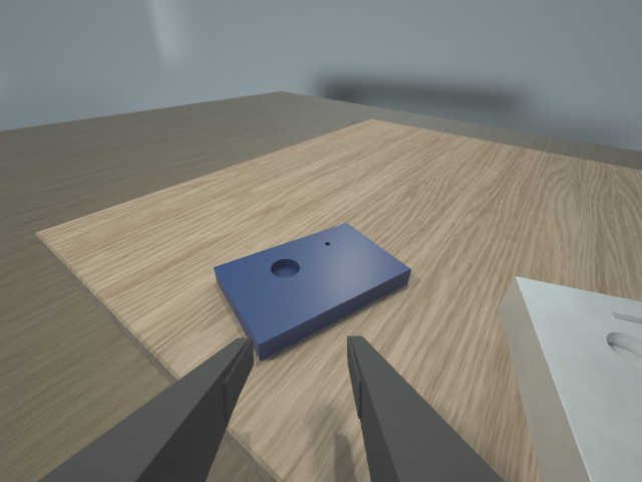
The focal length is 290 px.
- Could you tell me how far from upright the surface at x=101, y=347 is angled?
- 90°
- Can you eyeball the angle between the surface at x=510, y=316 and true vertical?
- 0°
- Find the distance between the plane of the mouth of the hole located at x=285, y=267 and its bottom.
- 0.3 in
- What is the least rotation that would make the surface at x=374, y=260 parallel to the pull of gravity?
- 90°
